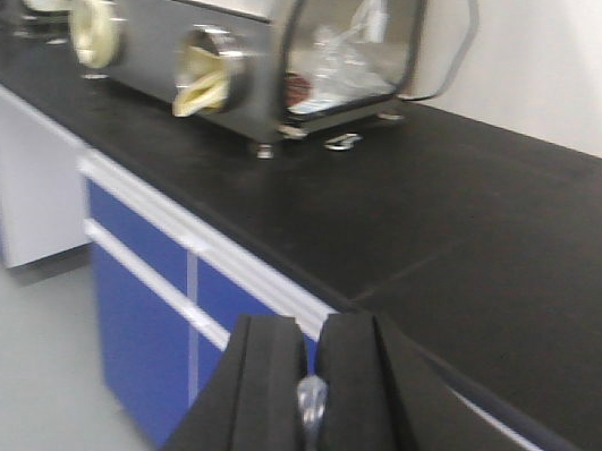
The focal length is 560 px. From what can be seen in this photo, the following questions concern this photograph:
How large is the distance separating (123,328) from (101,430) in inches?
15.90

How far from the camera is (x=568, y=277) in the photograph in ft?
2.255

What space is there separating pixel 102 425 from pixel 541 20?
1.335 metres

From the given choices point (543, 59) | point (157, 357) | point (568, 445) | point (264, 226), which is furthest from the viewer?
point (543, 59)

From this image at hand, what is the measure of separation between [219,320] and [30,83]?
654 mm

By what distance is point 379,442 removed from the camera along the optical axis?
6.7cm

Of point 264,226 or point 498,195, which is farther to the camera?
point 498,195

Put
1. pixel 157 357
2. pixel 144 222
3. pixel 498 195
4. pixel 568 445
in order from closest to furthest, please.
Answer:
pixel 568 445, pixel 498 195, pixel 144 222, pixel 157 357

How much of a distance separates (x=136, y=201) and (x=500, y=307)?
56.0cm

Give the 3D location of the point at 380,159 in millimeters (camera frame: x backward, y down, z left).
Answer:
(-910, -109, -130)

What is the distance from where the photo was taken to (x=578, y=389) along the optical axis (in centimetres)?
51.6

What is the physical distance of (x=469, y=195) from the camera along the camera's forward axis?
801mm

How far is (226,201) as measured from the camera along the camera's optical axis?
2.546ft

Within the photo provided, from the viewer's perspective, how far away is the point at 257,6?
0.827 m

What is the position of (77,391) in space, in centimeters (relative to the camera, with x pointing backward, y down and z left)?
(-146.4, 42.5, 57.1)

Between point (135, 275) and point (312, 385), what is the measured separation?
0.939m

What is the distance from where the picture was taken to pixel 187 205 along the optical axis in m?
0.789

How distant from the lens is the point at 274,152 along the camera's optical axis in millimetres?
889

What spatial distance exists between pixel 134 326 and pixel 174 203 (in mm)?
360

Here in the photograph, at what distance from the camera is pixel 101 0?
100.8 cm

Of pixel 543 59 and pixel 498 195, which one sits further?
pixel 543 59

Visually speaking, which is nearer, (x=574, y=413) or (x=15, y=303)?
(x=574, y=413)

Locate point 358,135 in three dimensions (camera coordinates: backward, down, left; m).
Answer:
(-0.980, -0.159, -0.102)
